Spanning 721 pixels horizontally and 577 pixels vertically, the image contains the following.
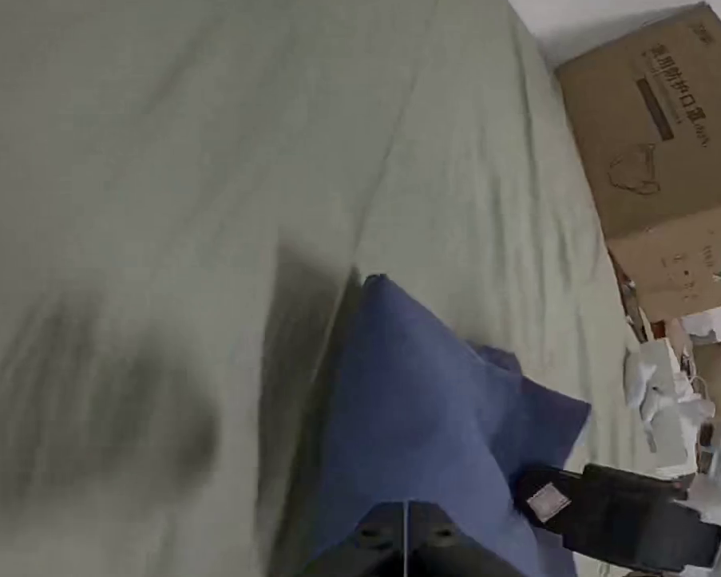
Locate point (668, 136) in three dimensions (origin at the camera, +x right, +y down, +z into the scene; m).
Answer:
(0.652, -0.344, 0.795)

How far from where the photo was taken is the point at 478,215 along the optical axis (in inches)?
13.66

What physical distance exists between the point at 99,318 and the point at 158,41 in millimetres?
123

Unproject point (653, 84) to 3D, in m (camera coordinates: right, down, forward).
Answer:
(0.676, -0.500, 0.859)

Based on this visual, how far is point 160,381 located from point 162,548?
0.173 ft

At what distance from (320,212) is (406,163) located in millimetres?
100

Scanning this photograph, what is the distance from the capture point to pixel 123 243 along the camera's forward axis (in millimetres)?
139

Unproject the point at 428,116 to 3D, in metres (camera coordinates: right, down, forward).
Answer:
(0.050, -0.134, 0.336)

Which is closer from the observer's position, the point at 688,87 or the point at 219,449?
the point at 219,449

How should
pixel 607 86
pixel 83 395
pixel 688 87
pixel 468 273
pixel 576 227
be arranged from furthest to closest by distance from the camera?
pixel 607 86, pixel 688 87, pixel 576 227, pixel 468 273, pixel 83 395

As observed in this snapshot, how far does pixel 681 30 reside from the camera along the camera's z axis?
0.84 metres

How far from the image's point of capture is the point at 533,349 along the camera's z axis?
354mm

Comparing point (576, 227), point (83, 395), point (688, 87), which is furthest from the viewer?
point (688, 87)

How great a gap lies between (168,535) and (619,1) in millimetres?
1314

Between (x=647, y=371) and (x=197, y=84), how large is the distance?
2.522 ft

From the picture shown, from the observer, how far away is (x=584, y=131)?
0.96m

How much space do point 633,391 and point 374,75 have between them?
2.083 feet

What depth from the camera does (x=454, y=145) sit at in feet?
1.17

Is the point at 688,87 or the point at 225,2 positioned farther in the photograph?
the point at 688,87

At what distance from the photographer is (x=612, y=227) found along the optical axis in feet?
2.72

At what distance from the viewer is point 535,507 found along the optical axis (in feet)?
0.71

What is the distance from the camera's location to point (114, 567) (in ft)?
0.34

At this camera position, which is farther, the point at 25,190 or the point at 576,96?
the point at 576,96
